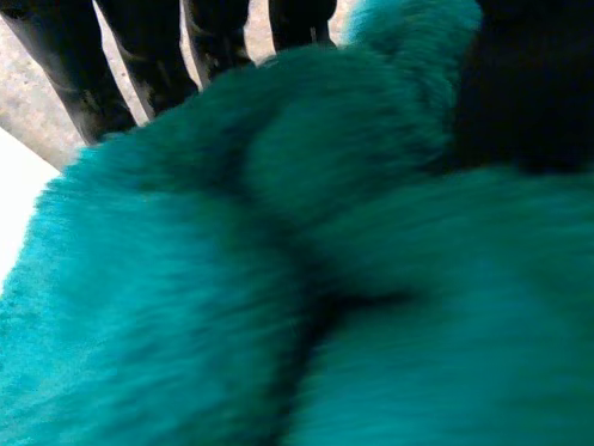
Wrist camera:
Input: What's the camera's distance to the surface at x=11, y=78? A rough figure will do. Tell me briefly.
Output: The depth at the surface at x=11, y=78 is 46 cm.
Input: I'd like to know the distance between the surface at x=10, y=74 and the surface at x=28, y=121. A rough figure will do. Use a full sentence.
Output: The surface at x=10, y=74 and the surface at x=28, y=121 are 5 cm apart.
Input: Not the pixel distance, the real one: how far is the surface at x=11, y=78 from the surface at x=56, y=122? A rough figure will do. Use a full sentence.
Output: The segment joining the surface at x=11, y=78 and the surface at x=56, y=122 has a length of 6 cm.
